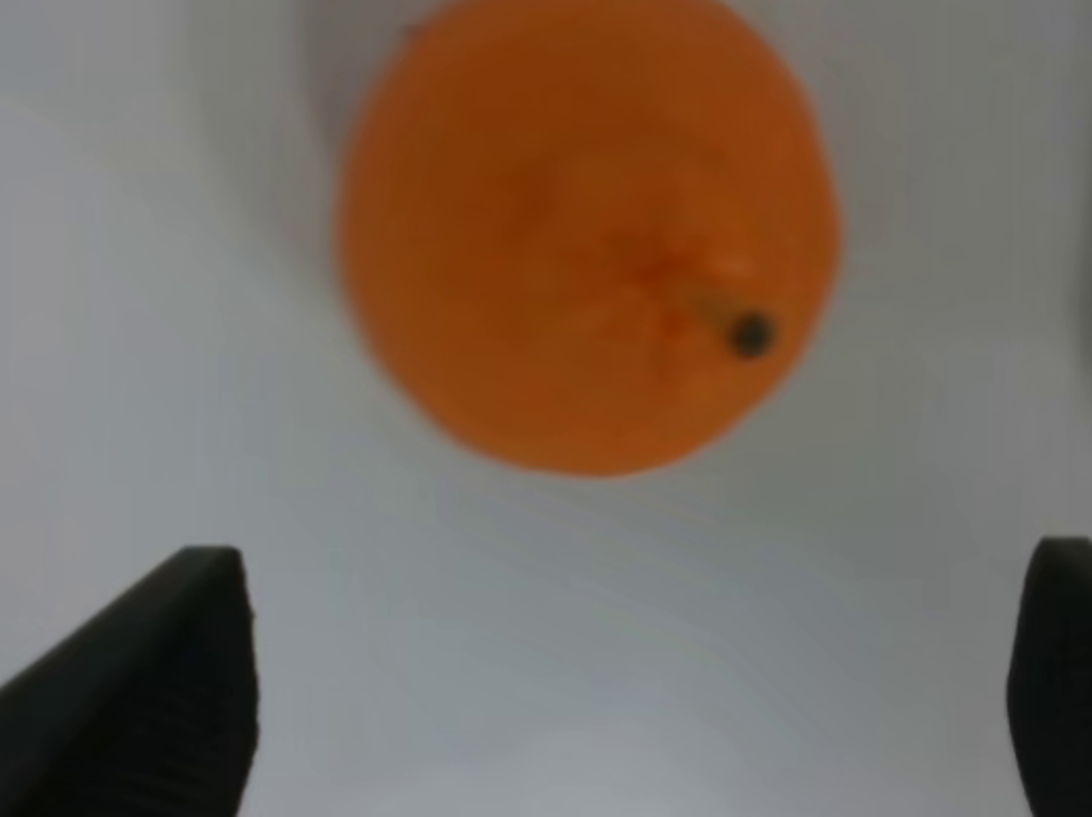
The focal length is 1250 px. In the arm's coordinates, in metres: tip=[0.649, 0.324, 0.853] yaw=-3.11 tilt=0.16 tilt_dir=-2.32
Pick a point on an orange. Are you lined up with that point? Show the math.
Orange: pixel (585, 188)
Spot straight below the gripper: (571, 398)
Offset right in the picture ≈ 0.003 m
Offset up in the picture ≈ 0.032 m
Picture right, in the arm's axes = (cos(yaw), sin(yaw)) = (cos(-3.11), sin(-3.11)) = (-1.000, -0.032)
Picture up, in the arm's axes = (-sin(yaw), cos(yaw)) = (0.032, -1.000)
Move = offset right × picture right + offset up × picture up = 0.003 × (-1.000, -0.032) + 0.032 × (0.032, -1.000) = (-0.002, -0.032) m
New position = tip + move = (0.649, 0.324) + (-0.002, -0.032) = (0.647, 0.292) m
Distance to move = √((-0.002)² + (-0.032)²) = 0.032 m
Lined up (within 0.02 m)? 0.032 ≥ 0.02, so no
